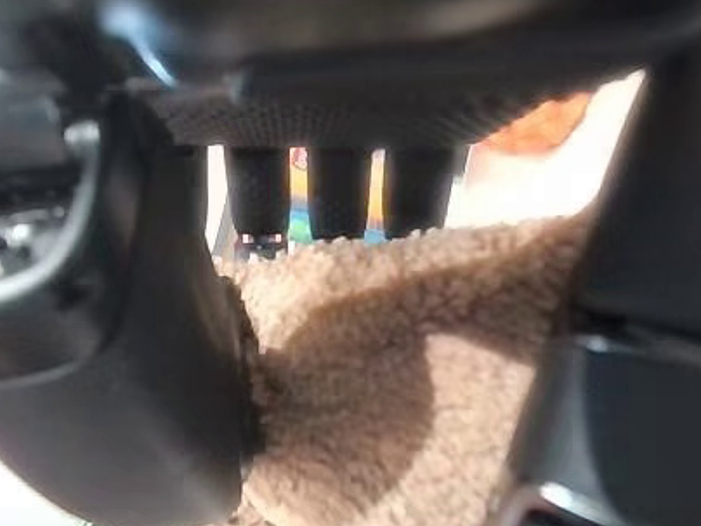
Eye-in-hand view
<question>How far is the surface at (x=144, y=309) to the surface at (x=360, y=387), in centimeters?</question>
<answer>3.8</answer>
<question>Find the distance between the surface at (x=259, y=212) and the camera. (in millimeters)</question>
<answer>137</answer>
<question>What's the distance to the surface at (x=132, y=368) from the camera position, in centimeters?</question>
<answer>6.0</answer>
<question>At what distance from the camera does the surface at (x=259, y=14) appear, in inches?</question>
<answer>1.9</answer>
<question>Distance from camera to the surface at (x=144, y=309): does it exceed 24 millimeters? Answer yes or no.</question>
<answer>Yes.</answer>
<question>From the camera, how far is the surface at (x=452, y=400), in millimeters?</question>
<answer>81</answer>
